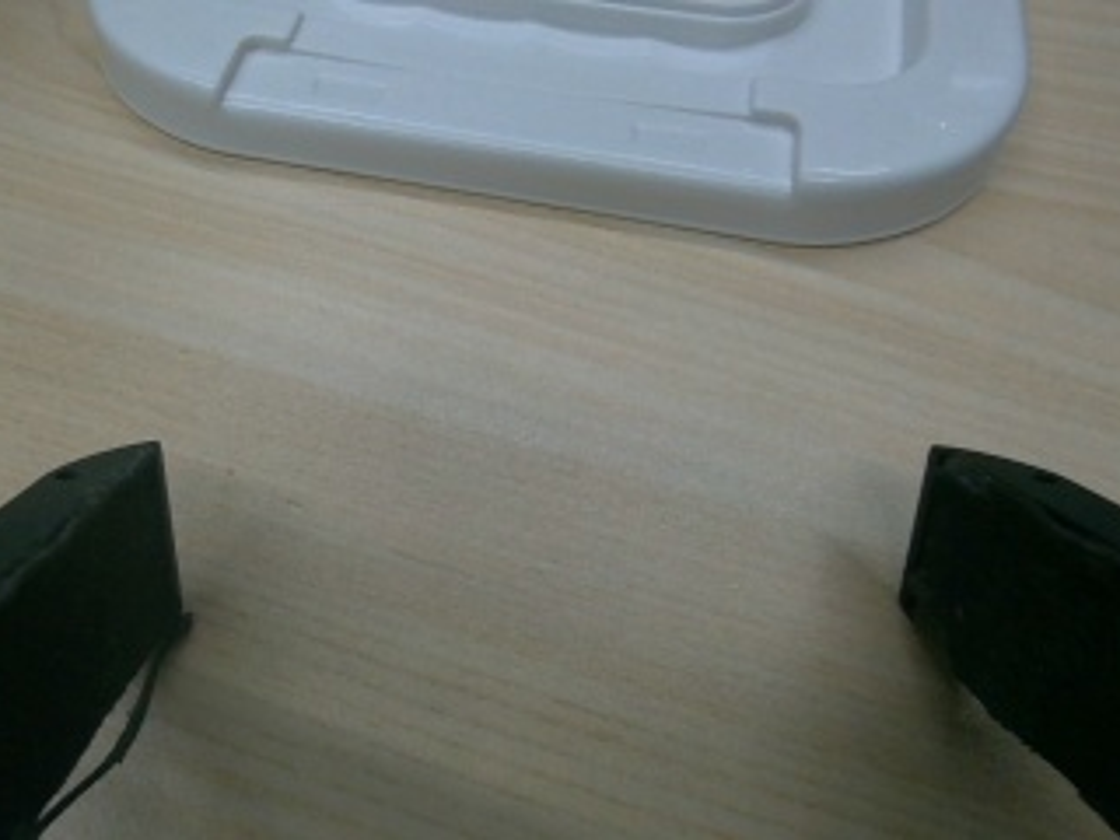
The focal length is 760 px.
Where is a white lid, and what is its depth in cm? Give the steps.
Location: (572, 96)
Opposite edges: (148, 122), (1013, 122)
Size in pixels = 1013 - 148 = 865 px
Actual size: about 14.4 cm
Depth = focal length * actual size / size in pixels = 760 * 14.4 / 865 = 12.7 cm
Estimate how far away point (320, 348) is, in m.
0.115
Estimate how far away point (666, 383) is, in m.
0.112
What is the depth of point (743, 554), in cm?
10.0
